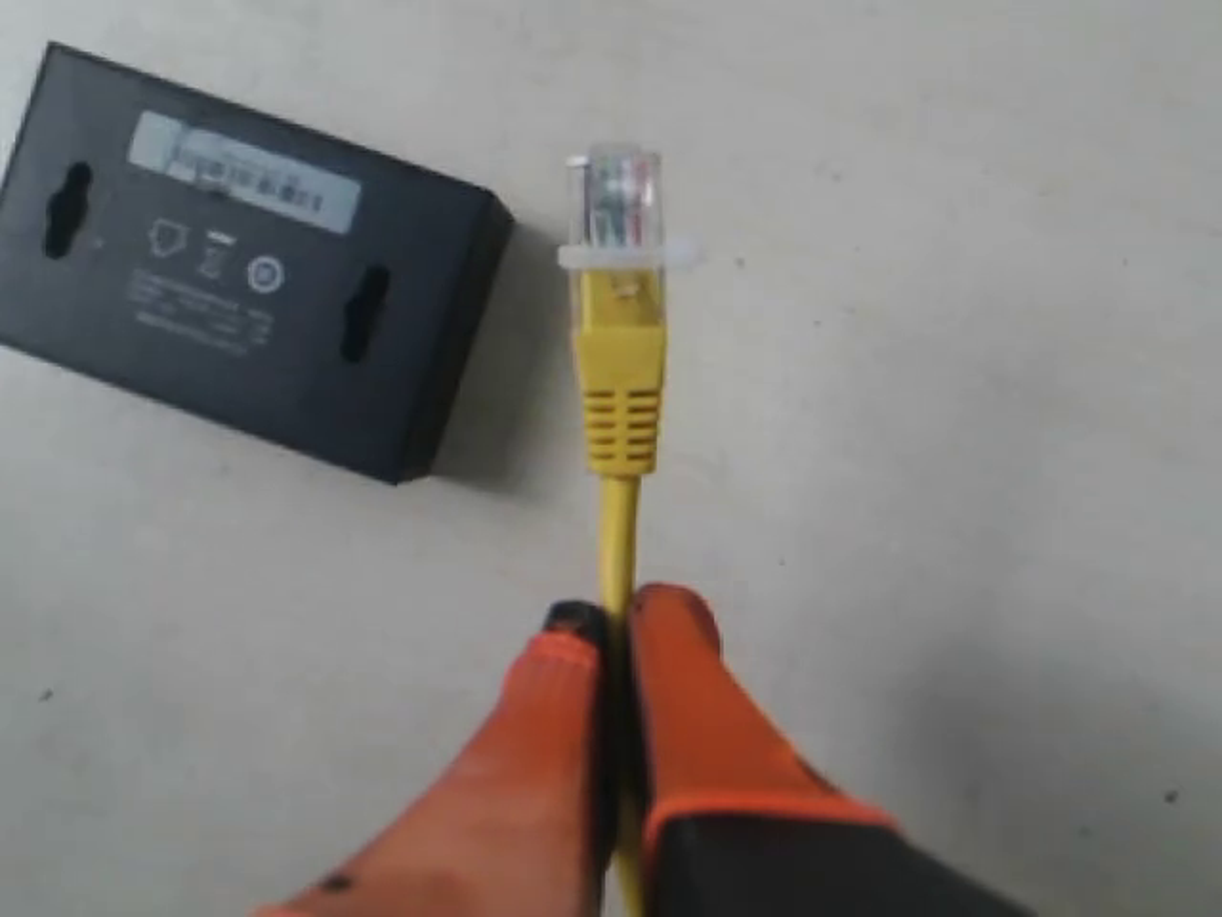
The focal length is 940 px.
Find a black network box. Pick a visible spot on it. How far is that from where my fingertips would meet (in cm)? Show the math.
Where the fingertips would meet: at (620, 684), depth ~ 12.0 cm
Black network box: at (247, 258), depth ~ 16.0 cm
Forward = object depth - fingertip depth = 16.0 - 12.0 = 4.0 cm
Right of the fingertips ~ -6.3 cm
Down from the fingertips ~ -6.1 cm
Straight-line distance = sqrt(forward**2 + right**2 + down**2) = sqrt(4.0**2 + (-6.3)**2 + (-6.1)**2) = 9.6 cm
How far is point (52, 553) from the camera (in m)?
0.185
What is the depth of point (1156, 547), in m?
0.174
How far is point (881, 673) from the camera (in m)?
0.177
